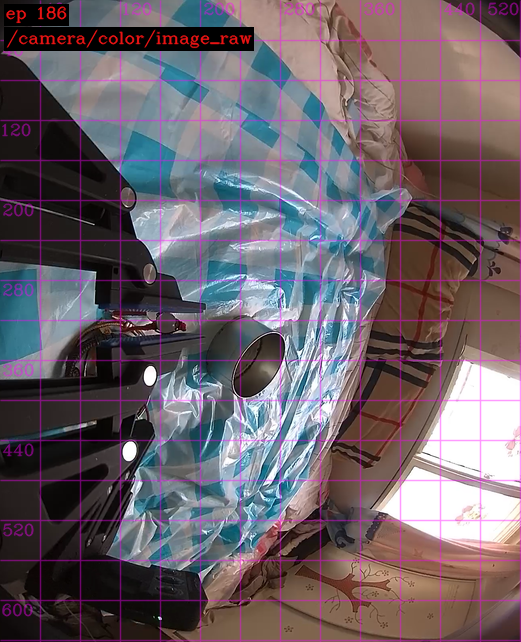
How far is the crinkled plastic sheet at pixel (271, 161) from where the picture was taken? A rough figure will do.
26 centimetres

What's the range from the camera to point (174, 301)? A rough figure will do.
9 centimetres

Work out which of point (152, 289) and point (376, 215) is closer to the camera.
Point (152, 289)

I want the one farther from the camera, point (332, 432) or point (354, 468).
Point (354, 468)

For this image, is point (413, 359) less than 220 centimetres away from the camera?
Yep

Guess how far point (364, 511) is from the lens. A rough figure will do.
101 centimetres

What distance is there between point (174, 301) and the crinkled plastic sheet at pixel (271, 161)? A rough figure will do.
25 centimetres

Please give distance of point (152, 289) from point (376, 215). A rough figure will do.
72 centimetres

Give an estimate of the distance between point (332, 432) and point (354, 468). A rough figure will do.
52 centimetres

